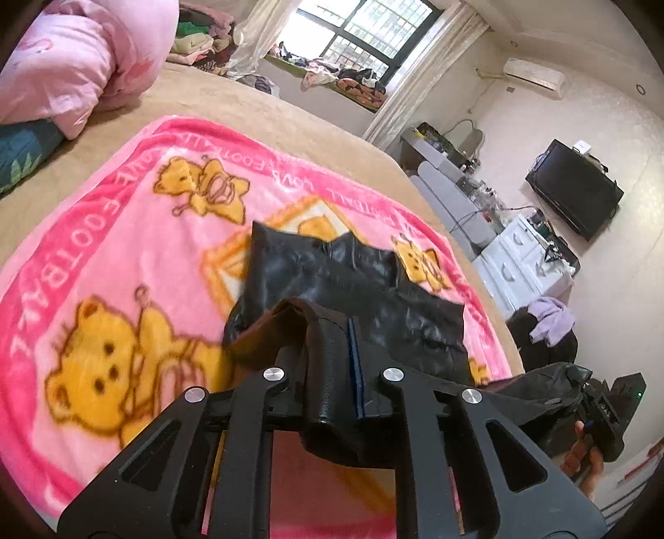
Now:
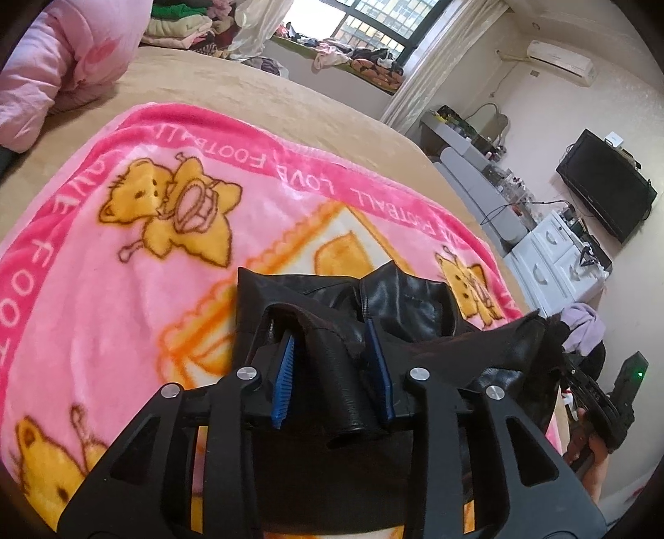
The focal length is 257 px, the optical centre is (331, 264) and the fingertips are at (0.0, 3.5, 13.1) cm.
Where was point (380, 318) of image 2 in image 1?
[339, 262]
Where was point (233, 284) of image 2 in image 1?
[247, 233]
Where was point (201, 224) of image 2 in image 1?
[225, 200]
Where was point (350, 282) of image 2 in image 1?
[321, 241]
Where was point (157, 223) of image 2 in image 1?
[196, 196]
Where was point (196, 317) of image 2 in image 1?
[225, 247]
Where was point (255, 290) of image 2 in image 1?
[262, 232]
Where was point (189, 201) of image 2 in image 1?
[216, 186]
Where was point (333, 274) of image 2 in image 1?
[310, 235]
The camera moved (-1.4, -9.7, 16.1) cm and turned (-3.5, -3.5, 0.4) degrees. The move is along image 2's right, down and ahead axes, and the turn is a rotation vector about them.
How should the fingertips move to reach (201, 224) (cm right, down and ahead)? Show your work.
Same point in image 1: (225, 200)
Lens distortion: significant, but it mostly cancels in the depth
With the camera's turn undone = (225, 200) rotated by (3.5, 3.5, -0.4) degrees = (241, 185)
Parallax in x = 241 - 201 = 40 px
Pixels from centre = 241 - 331 = -90 px
Depth = (focal length * move right - pixels from centre * move ahead) / parallax = (257 * (-1.4) - (-90) * 16.1) / 40 = (-359.8 - (-1449)) / 40 = 1089.2 / 40 = 27.2 cm
Right of the camera ~ -15.3 cm
Down from the camera ~ -4.8 cm
Offset = (right, down, depth) - fingertips = (-15.3, -4.8, 27.2) - (0.0, 3.5, 13.1) = (-15.3, -8.3, 14.1) cm
Between the fingers? no
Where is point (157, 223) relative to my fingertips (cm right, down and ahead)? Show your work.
Same point in image 1: (196, 196)
Lens distortion: too large to triangulate
Depth by eye ~ 24.5 cm
Right of the camera ~ -20.3 cm
Down from the camera ~ -4.8 cm
Offset = (right, down, depth) - fingertips = (-20.3, -4.8, 24.5) - (0.0, 3.5, 13.1) = (-20.3, -8.3, 11.4) cm
Between the fingers? no
